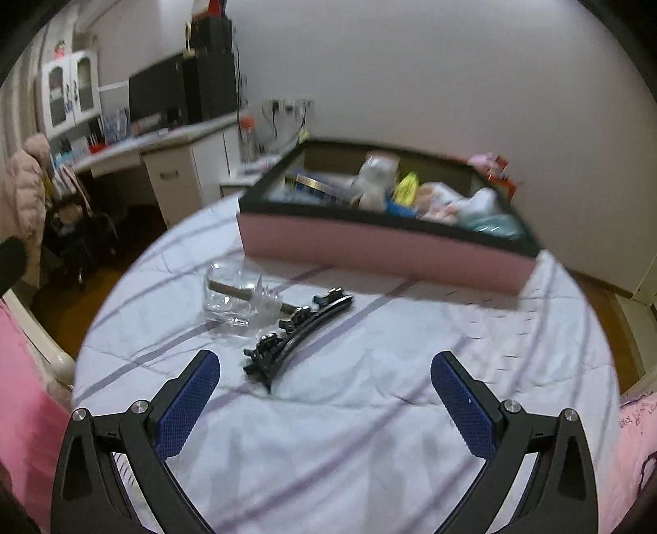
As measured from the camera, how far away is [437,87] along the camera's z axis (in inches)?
33.20

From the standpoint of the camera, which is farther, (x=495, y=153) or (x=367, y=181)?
(x=495, y=153)

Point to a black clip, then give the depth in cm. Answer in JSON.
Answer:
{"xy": [296, 337], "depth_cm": 15.4}

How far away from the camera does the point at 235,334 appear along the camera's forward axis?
0.533 feet

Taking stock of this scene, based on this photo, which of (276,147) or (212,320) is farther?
(276,147)

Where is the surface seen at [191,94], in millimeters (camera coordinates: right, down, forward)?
(-581, -825, 773)

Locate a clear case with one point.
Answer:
(236, 295)

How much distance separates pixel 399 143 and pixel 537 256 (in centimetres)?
117.3

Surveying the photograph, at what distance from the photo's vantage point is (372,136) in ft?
3.634

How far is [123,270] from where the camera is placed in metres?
1.231

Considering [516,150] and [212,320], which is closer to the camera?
[212,320]

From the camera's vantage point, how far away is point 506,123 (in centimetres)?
84.2

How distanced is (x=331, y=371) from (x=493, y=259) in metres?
0.157

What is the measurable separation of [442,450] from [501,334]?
0.348 feet

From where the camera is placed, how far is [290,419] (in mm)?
123

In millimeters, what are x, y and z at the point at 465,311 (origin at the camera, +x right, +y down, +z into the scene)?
(114, 24, 179)

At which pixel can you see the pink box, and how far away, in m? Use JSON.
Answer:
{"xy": [382, 246], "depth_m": 0.192}

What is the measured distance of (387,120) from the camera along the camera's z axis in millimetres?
1032

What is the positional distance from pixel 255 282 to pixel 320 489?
5.85 inches

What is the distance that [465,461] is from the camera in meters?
0.099
